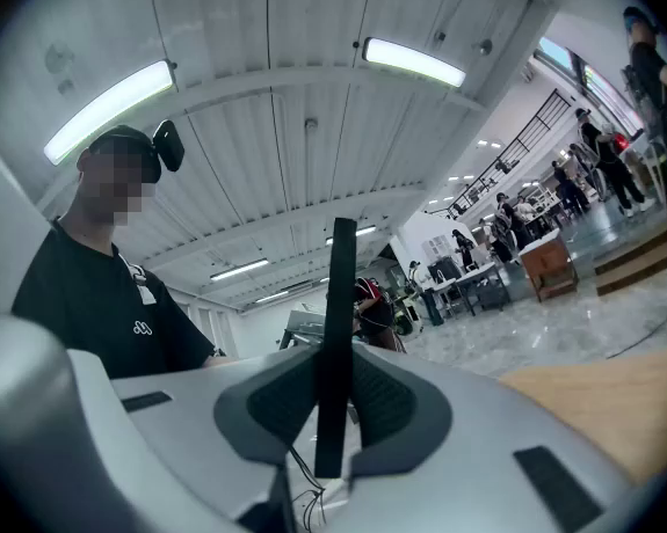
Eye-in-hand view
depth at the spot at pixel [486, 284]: 271 cm
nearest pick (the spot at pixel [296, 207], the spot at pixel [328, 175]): the spot at pixel [328, 175]
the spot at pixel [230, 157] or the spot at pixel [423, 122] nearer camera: the spot at pixel [230, 157]
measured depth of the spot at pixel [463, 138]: 210 cm
